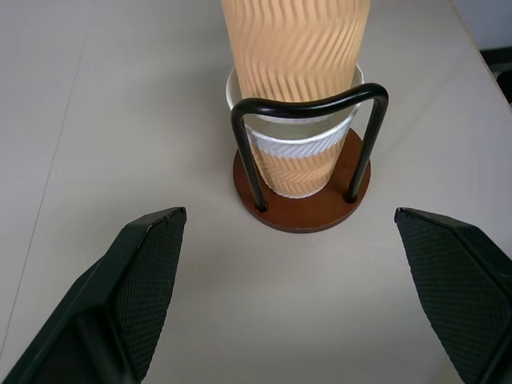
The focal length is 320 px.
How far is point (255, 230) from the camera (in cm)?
24.2
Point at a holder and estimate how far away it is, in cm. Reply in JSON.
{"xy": [318, 212], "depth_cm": 22.3}
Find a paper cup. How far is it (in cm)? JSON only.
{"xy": [296, 47], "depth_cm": 11.9}
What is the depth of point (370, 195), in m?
0.242
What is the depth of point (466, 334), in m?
0.069
